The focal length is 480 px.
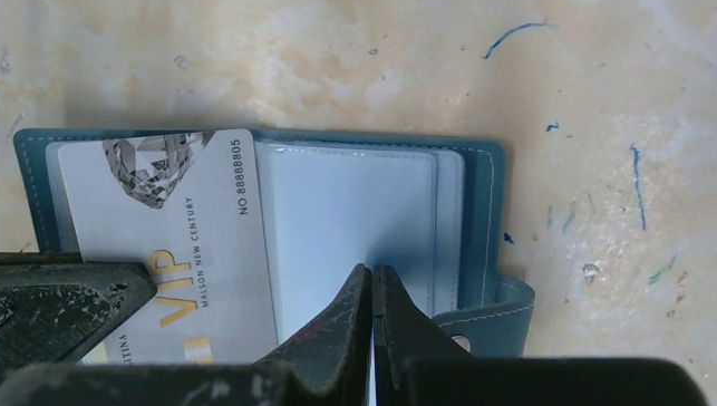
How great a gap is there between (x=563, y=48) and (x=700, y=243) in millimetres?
67

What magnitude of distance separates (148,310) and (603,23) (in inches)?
6.31

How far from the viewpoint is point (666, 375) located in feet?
0.11

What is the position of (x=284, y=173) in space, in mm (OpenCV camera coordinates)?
(-23, -9, 157)

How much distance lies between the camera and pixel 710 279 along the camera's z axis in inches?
5.10

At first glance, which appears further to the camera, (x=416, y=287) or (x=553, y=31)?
(x=416, y=287)

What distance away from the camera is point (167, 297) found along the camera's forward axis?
6.31 inches

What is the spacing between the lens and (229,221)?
15.9 cm

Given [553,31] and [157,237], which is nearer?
[553,31]

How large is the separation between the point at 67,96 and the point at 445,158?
5.67 inches

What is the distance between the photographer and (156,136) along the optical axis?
148 millimetres

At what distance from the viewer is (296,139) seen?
157 mm

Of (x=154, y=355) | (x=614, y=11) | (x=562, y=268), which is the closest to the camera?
(x=614, y=11)

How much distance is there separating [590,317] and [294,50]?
123 millimetres

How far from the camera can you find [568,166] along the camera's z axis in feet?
0.44

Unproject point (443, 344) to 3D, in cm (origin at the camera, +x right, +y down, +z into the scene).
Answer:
(1.5, 2.5, 8.5)

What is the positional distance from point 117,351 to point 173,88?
0.09 meters

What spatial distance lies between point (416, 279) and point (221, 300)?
2.59 inches

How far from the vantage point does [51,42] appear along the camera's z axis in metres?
0.18

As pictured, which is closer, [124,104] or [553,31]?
[553,31]

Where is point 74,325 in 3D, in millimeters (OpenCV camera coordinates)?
(-84, 36, 147)

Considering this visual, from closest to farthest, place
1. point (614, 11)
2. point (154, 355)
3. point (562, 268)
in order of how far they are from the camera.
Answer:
1. point (614, 11)
2. point (562, 268)
3. point (154, 355)

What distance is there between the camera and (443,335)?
0.294 ft
